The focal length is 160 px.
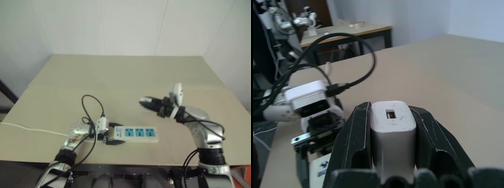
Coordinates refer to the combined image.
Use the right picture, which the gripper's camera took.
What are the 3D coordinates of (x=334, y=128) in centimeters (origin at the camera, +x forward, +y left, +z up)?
(22.0, 5.9, -5.0)

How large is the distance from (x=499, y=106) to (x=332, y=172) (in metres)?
0.368

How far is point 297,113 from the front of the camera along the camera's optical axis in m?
0.199

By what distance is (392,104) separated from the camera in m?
0.090

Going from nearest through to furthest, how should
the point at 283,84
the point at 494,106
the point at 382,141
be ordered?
the point at 382,141 < the point at 283,84 < the point at 494,106

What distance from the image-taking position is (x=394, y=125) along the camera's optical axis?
7.3 cm

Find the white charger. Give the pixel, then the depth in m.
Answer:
(393, 129), 0.071 m

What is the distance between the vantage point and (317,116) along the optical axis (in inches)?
8.91

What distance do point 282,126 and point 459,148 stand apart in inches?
14.59

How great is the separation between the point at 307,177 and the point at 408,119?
170 mm

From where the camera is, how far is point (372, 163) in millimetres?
72

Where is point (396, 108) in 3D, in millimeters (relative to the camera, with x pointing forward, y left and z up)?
(86, -11, -8)

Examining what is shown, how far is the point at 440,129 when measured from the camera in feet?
0.220

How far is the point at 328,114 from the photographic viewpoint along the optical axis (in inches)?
9.05

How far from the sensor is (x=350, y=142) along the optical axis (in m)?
0.060

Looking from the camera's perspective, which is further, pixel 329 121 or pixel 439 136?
pixel 329 121

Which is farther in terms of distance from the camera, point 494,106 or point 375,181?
point 494,106

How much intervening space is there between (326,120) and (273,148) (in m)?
0.150
